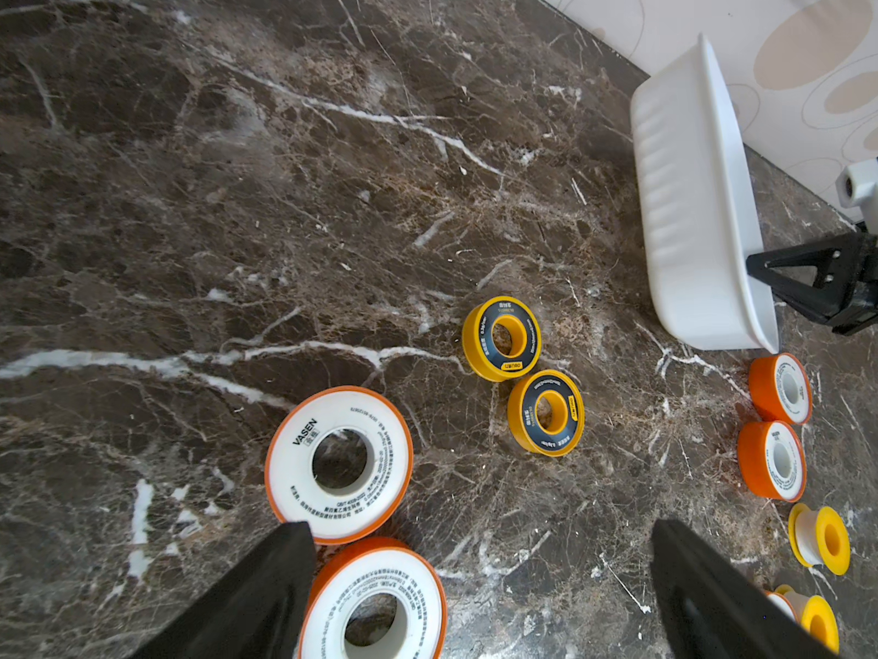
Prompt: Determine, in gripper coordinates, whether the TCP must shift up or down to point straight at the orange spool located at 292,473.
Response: The gripper should go down.

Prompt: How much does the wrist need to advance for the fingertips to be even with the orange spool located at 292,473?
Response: Looks like 7.0 centimeters.

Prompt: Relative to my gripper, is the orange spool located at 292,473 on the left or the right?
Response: I'm going with left.

